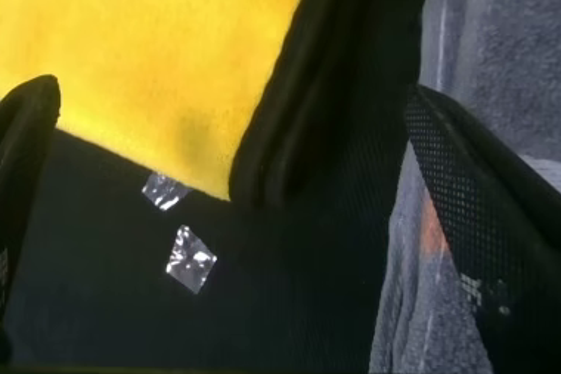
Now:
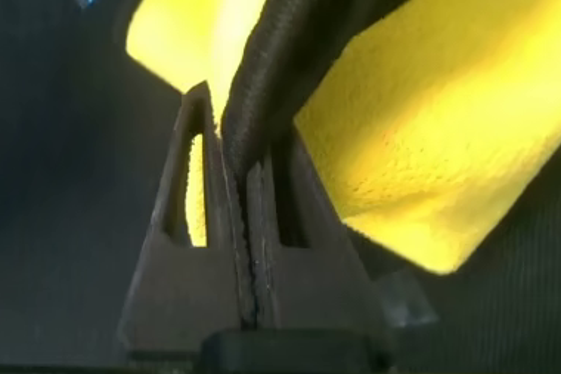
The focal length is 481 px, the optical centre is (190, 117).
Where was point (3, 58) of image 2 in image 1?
out of view
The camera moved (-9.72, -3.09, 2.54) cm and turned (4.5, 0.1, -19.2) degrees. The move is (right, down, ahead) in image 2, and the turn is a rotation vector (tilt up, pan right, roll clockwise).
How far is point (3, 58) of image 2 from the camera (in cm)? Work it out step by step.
In image 1: out of view, so can't triangulate
Depth ≈ 28.8 cm
